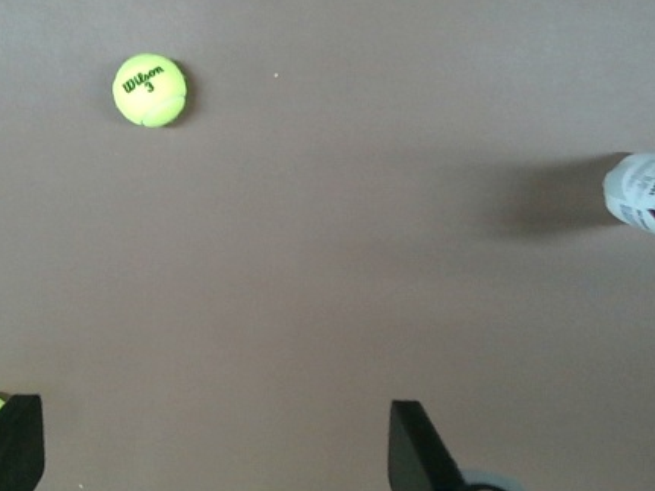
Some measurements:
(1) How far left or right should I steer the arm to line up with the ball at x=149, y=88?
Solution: Left by 8.6 centimeters.
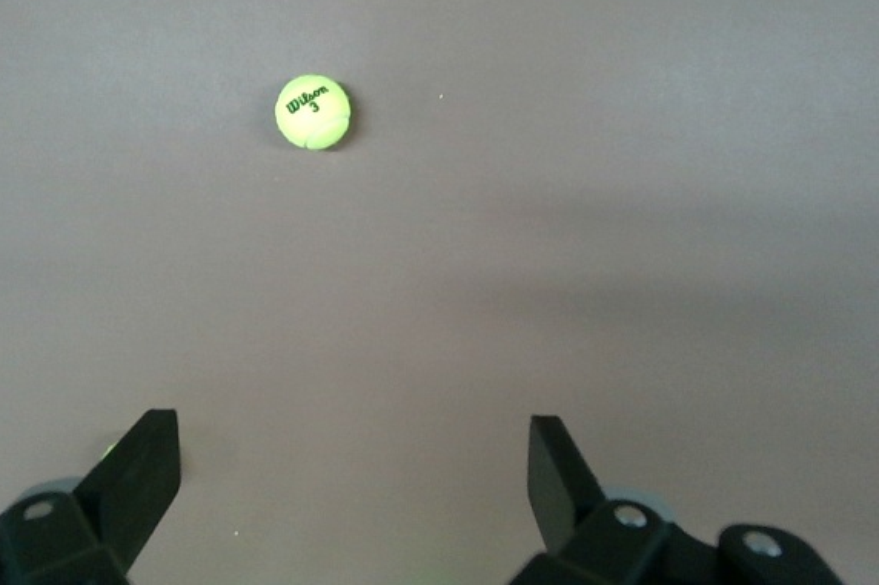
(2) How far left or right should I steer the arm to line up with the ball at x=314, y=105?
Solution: Left by 6.0 centimeters.
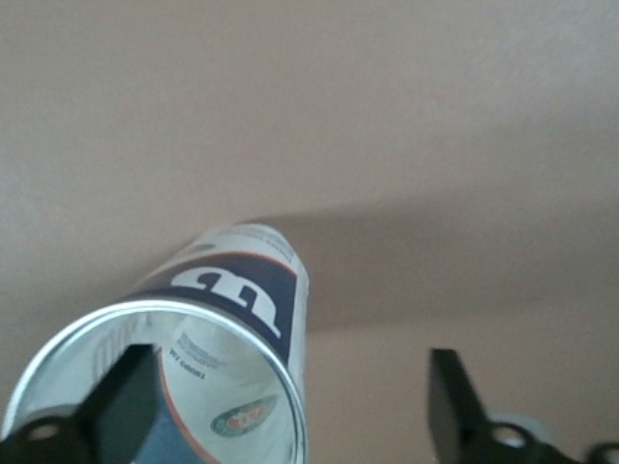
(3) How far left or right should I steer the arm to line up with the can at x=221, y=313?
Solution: Left by 1.7 centimeters.
